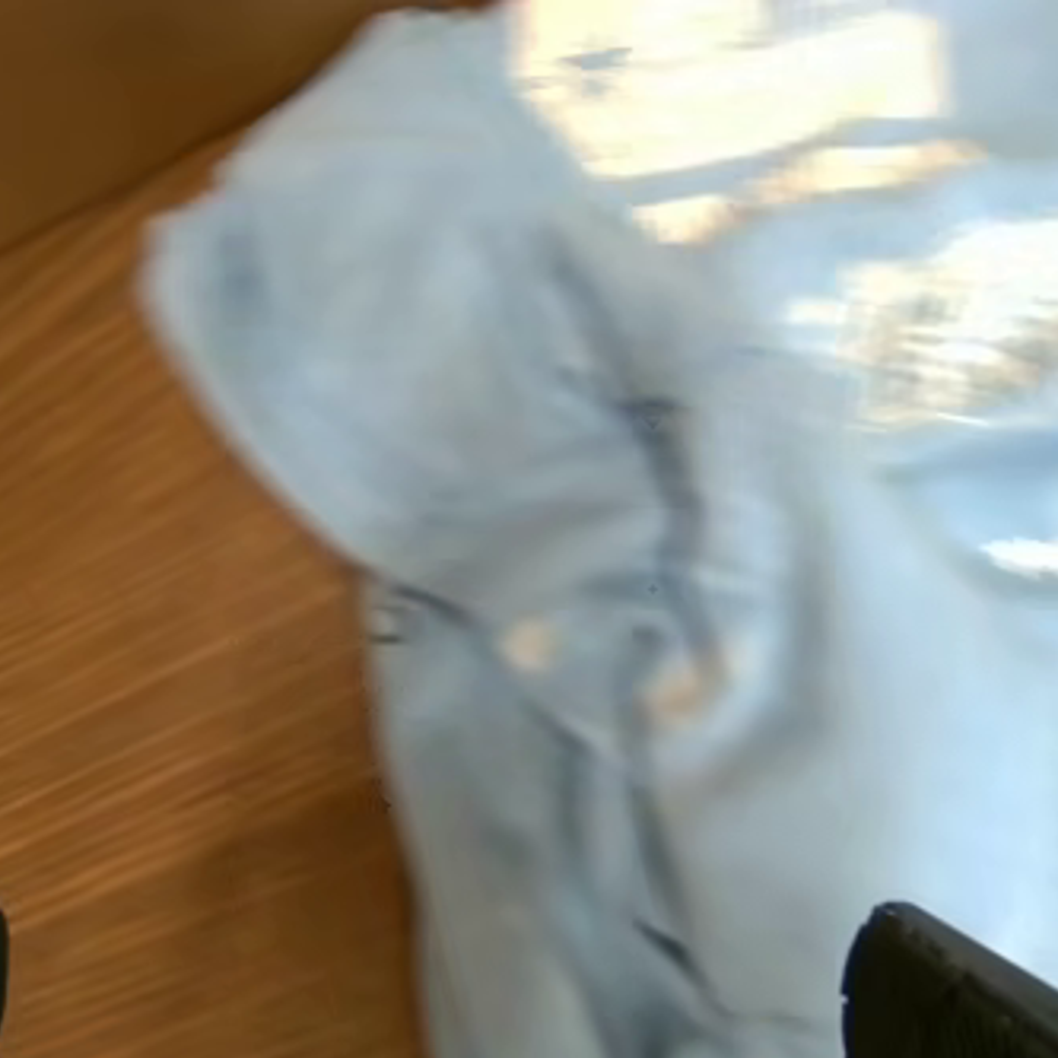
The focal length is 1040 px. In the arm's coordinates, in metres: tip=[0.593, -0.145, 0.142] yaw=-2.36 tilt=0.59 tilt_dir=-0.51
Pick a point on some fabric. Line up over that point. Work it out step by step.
Fabric: at (884, 509)
Spot straight below the gripper: (539, 793)
Error right in the image ≈ 0.075 m
Error up in the image ≈ 0.063 m
Image right, in the arm's axes = (cos(yaw), sin(yaw)) = (cos(-2.36), sin(-2.36)) = (-0.710, -0.704)
Image up, in the arm's axes = (-sin(yaw), cos(yaw)) = (0.704, -0.710)
Move = error right × image right + error up × image up = 0.075 × (-0.710, -0.704) + 0.063 × (0.704, -0.710) = (-0.009, -0.098) m
Goal = tip + move = (0.593, -0.145) + (-0.009, -0.098) = (0.584, -0.243) m
Length of the move = √((-0.009)² + (-0.098)²) = 0.098 m
Already lined up (within 0.02 m)? 0.098 ≥ 0.02, so no
